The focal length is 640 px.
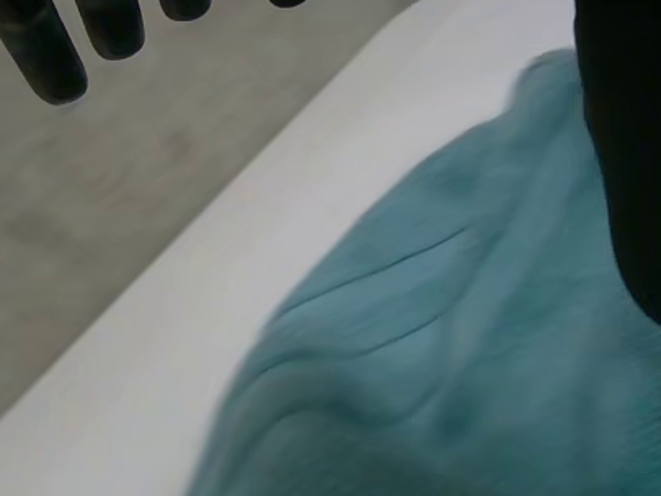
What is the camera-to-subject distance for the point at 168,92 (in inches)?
26.33

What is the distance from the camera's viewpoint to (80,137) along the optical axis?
605mm

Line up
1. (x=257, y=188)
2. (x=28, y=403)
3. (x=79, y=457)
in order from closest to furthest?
1. (x=79, y=457)
2. (x=28, y=403)
3. (x=257, y=188)

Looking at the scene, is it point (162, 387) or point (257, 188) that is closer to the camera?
point (162, 387)

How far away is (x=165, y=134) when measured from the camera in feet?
2.182

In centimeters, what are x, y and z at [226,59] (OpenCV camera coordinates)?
(-11.8, -21.3, 71.8)

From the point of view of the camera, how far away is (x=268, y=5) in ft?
2.494

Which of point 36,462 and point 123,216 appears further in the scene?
point 123,216

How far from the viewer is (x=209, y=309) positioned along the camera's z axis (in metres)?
0.506

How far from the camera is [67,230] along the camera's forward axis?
0.594 m

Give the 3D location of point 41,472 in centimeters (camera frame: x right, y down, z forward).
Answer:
(-20.2, 15.7, 44.1)

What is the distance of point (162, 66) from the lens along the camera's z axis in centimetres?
66.6

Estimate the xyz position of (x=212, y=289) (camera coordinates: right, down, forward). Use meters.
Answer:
(-0.098, 0.034, 0.529)

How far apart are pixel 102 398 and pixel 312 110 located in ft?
1.399

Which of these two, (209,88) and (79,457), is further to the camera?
(209,88)

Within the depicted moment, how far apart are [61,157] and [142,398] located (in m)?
0.269

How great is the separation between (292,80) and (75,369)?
0.426 metres

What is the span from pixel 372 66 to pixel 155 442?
53.9 centimetres

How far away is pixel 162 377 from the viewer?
0.458m

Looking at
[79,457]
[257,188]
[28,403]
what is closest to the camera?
[79,457]

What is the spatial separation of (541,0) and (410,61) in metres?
0.149

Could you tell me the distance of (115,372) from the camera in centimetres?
50.4

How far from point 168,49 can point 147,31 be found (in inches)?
1.12
